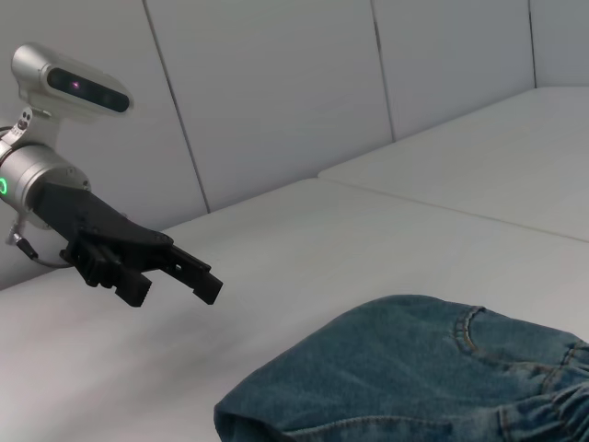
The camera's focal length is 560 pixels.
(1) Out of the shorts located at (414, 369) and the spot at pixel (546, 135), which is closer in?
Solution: Checking the shorts located at (414, 369) against the spot at pixel (546, 135), the one with less depth is the shorts located at (414, 369).
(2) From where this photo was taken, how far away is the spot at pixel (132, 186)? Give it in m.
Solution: From the lens, the spot at pixel (132, 186) is about 0.841 m away.
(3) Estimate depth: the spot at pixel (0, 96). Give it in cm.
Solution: The camera is separated from the spot at pixel (0, 96) by 73.6 cm.
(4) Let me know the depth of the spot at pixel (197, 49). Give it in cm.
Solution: The range from the camera to the spot at pixel (197, 49) is 82.6 cm.
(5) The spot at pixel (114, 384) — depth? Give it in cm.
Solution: The spot at pixel (114, 384) has a depth from the camera of 48.8 cm.
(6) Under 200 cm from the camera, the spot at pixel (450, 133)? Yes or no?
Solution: yes
